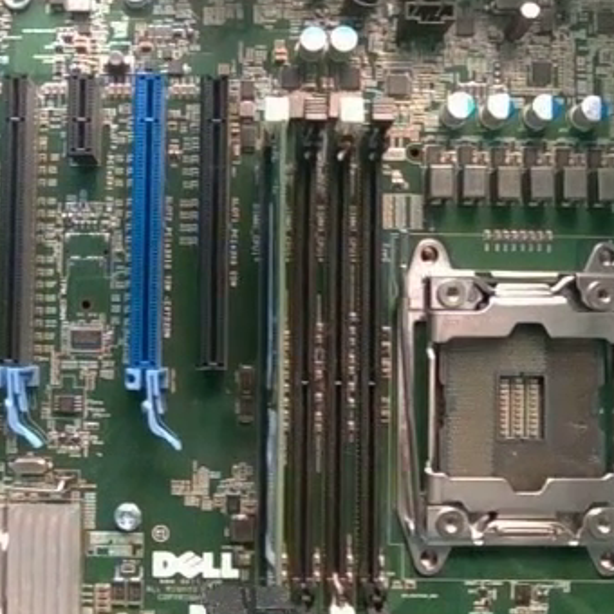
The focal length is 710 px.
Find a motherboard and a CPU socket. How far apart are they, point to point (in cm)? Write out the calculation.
Motherboard: pixel (385, 345), depth ≈ 22.3 cm
CPU socket: pixel (526, 421), depth ≈ 22.3 cm
Offset across the image ≈ 5.0 cm
Depth offset = 22.3 - 22.3 = 0.0 cm
Straight-line distance = √(offset across the image² + depth offset²) = √(5.0² + 0.0²) = 5.0 cm
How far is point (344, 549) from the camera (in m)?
0.219
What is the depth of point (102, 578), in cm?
22.3
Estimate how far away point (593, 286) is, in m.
0.218
